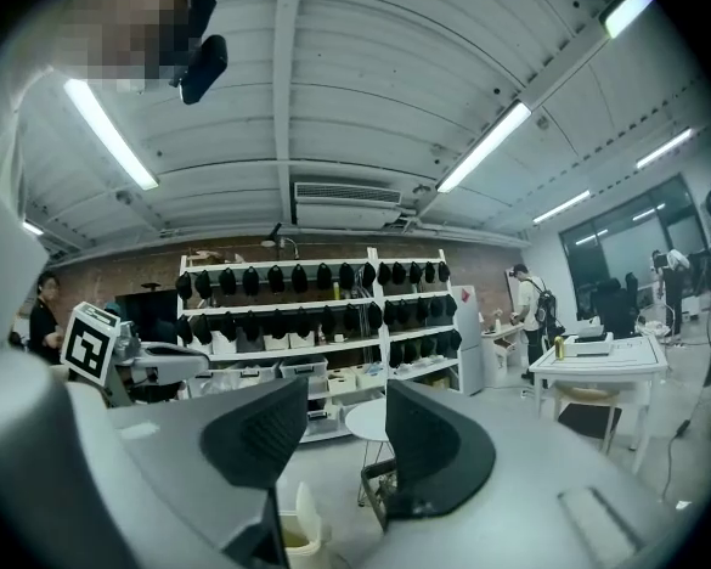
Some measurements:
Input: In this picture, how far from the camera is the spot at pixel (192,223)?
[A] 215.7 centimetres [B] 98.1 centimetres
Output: A
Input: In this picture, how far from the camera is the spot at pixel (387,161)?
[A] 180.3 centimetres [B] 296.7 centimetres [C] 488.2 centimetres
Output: A
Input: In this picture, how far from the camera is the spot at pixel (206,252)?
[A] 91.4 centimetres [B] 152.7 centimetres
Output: B
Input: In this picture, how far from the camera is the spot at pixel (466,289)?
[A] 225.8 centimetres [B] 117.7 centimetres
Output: A
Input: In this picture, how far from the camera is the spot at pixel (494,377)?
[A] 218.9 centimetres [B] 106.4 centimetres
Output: A
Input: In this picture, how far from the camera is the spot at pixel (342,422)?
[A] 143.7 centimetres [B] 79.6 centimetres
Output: A
